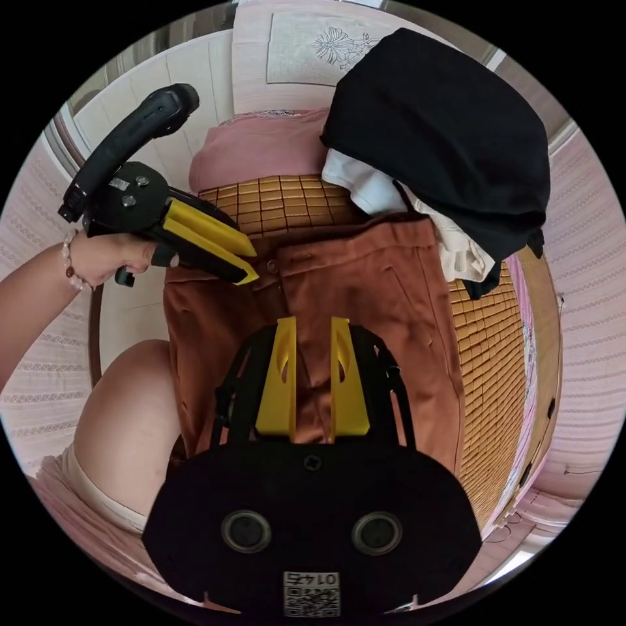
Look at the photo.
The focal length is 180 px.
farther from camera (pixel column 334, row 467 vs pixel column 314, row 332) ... Pixel column 314, row 332
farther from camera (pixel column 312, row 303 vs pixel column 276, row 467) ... Pixel column 312, row 303
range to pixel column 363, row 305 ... 177 mm
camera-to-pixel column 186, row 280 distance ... 159 mm
